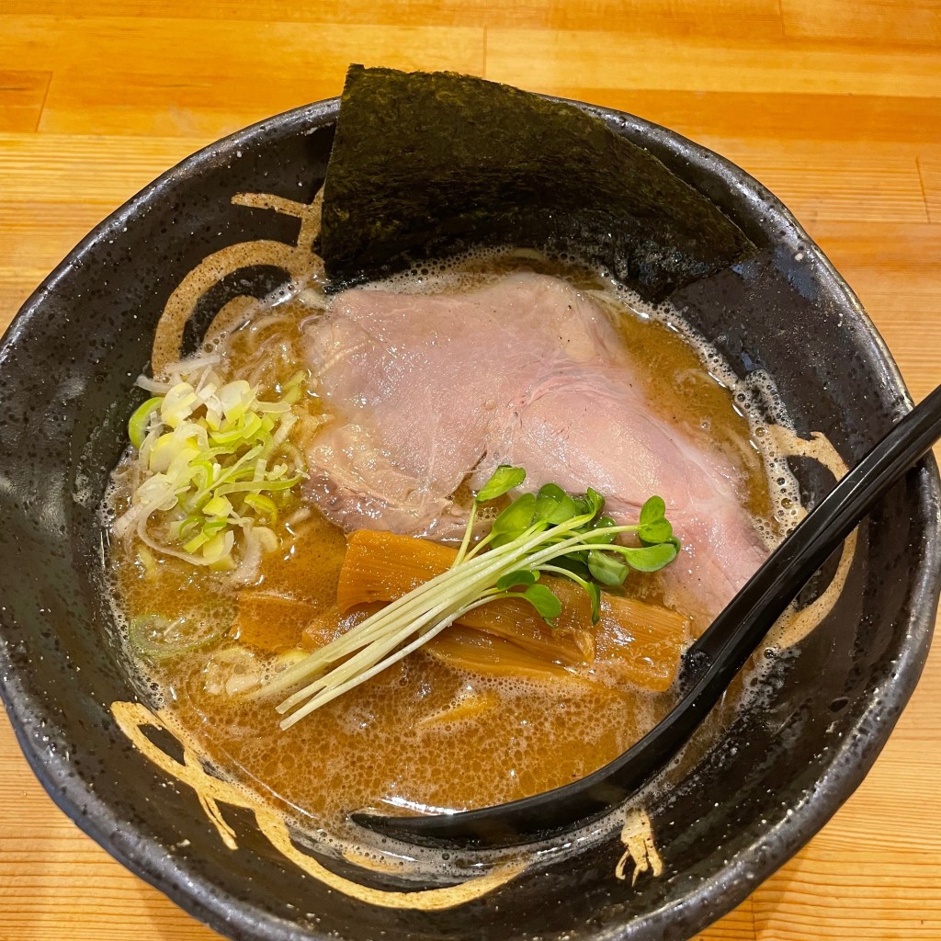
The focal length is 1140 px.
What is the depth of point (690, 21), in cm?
30.9
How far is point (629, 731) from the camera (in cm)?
22.3
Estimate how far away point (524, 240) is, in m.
0.271
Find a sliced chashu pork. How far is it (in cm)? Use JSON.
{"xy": [510, 413], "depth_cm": 24.7}
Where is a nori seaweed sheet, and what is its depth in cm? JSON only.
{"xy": [504, 186], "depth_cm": 25.5}
